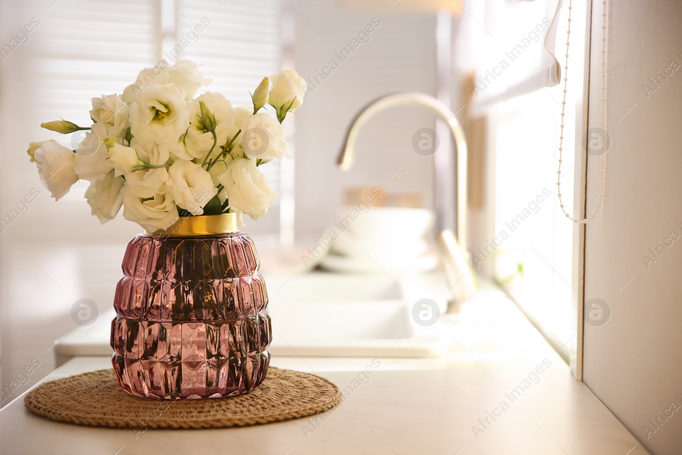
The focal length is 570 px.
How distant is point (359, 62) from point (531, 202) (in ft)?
4.77

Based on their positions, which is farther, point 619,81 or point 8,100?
point 8,100

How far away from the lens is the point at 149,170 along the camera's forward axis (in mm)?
615

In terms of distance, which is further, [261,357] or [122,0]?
[122,0]

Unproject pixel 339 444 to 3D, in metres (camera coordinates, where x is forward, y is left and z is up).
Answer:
(0.59, 0.00, -0.22)

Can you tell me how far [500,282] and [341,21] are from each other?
1651 millimetres

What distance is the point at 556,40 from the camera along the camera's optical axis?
2.83ft

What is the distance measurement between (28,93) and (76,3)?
42 centimetres

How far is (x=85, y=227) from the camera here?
7.77ft

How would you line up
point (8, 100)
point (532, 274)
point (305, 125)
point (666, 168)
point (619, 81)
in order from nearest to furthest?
1. point (666, 168)
2. point (619, 81)
3. point (532, 274)
4. point (8, 100)
5. point (305, 125)

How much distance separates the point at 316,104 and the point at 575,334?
2090mm

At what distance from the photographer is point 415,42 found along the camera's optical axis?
2.66 m

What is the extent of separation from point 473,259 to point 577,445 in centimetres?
131

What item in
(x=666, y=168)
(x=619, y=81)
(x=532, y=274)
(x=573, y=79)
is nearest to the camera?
(x=666, y=168)

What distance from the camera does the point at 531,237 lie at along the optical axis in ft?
4.96

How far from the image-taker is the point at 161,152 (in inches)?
23.9

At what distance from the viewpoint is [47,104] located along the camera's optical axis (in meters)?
2.32

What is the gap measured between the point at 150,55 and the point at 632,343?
2.30 metres

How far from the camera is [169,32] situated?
8.00 ft

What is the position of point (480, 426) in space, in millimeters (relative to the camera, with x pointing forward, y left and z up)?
(634, -155, -221)

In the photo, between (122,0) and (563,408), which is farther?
(122,0)

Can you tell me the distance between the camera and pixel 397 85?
2670 mm

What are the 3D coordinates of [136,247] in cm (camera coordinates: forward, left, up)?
(69, 25, -2)
